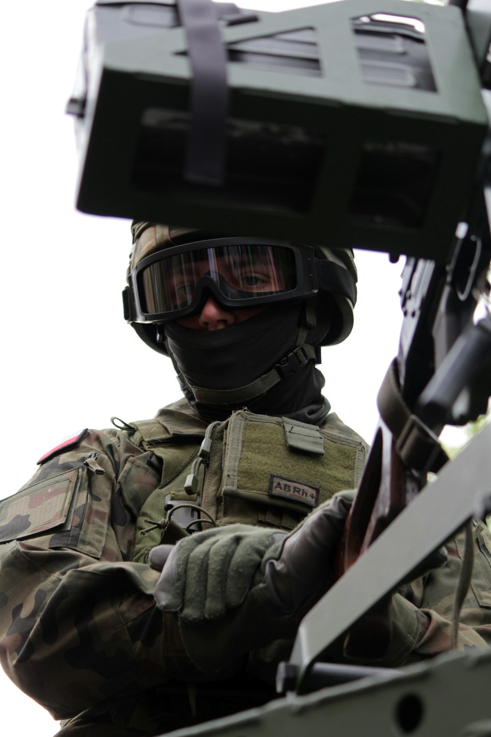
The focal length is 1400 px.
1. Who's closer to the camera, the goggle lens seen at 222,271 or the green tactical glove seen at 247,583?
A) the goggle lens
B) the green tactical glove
B
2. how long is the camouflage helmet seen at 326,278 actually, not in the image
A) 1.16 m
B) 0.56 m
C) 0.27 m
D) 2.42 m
C
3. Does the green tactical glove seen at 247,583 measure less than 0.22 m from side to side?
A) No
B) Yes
B
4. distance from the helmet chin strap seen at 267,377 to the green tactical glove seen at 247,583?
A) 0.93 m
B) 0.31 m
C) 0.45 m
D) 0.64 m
C
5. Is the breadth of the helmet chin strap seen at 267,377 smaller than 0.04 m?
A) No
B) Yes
B
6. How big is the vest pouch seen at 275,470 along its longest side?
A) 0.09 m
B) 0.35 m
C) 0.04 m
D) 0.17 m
D
